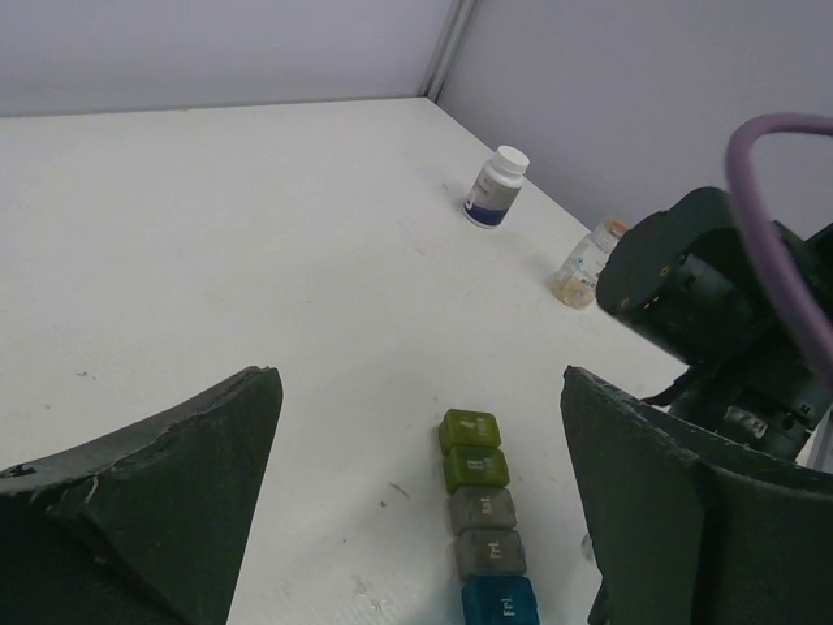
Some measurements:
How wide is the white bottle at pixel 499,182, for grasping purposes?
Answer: Around 4.9 centimeters
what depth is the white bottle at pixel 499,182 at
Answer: Around 56.6 centimeters
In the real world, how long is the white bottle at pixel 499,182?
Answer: Around 9.4 centimeters
